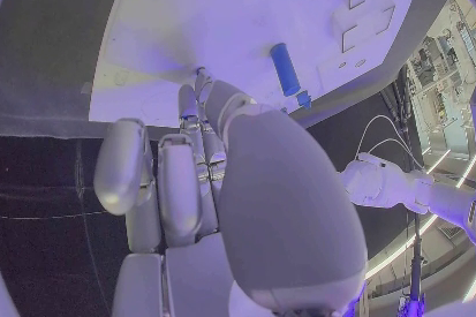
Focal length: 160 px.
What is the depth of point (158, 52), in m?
0.110
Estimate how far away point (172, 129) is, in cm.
25.4
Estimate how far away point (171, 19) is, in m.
0.089
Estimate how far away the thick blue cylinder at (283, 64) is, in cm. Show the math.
Actual size ≈ 4.0 cm
Edge pixels: (277, 46), (293, 93)
Size in pixels = √((293 - 277)² + (93 - 46)²) = 50 px
Depth = focal length × actual size / size in pixels = 160 × 4.0 / 50 = 12.8 cm
